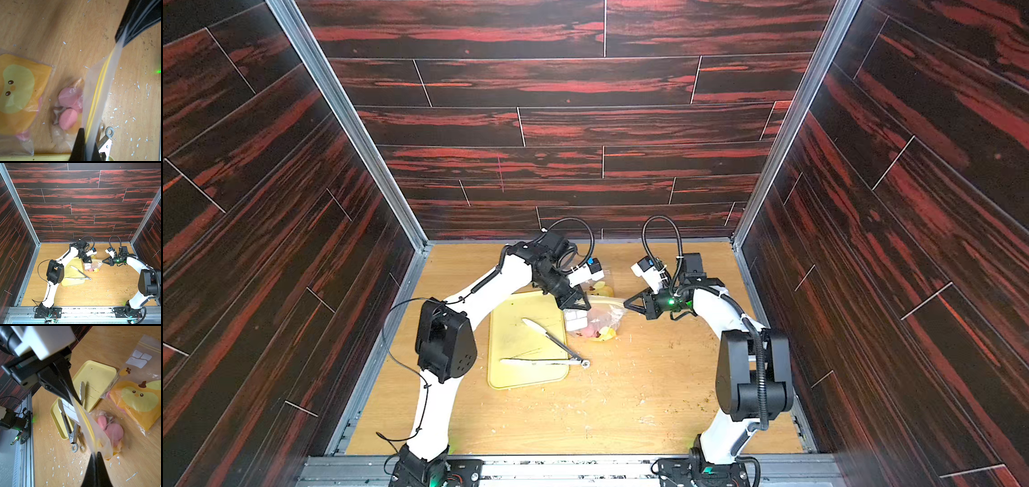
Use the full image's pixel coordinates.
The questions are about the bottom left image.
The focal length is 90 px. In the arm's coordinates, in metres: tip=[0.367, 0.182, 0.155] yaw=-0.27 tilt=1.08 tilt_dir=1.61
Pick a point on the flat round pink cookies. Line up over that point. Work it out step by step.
Flat round pink cookies: at (114, 431)
Spot straight below the gripper: (125, 460)
Gap right in the image ~ -0.014 m
Gap up in the image ~ 0.061 m
Image right, in the arm's axes = (cos(yaw), sin(yaw)) = (cos(-0.27), sin(-0.27)) = (0.964, -0.267)
Image up, in the arm's axes = (-sin(yaw), cos(yaw)) = (0.267, 0.964)
Move = gap right * image right + gap up * image up = -0.014 * (0.964, -0.267) + 0.061 * (0.267, 0.964) = (0.003, 0.063) m
Goal = tip + move = (0.367, 0.182) + (0.003, 0.063) = (0.370, 0.245) m
Length of the move = sqrt(0.003**2 + 0.063**2) = 0.063 m
Lined up to begin with (within 0.02 m)? 0.063 >= 0.02, so no
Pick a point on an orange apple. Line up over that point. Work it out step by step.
Orange apple: at (145, 398)
Spot straight below the gripper: (125, 460)
Gap right in the image ~ 0.070 m
Gap up in the image ~ 0.118 m
Image right, in the arm's axes = (cos(yaw), sin(yaw)) = (cos(-0.27), sin(-0.27)) = (0.964, -0.267)
Image up, in the arm's axes = (-sin(yaw), cos(yaw)) = (0.267, 0.964)
Move = gap right * image right + gap up * image up = 0.070 * (0.964, -0.267) + 0.118 * (0.267, 0.964) = (0.099, 0.095) m
Goal = tip + move = (0.367, 0.182) + (0.099, 0.095) = (0.466, 0.277) m
Length of the move = sqrt(0.099**2 + 0.095**2) = 0.137 m
Lined up to begin with (within 0.02 m)? 0.137 >= 0.02, so no
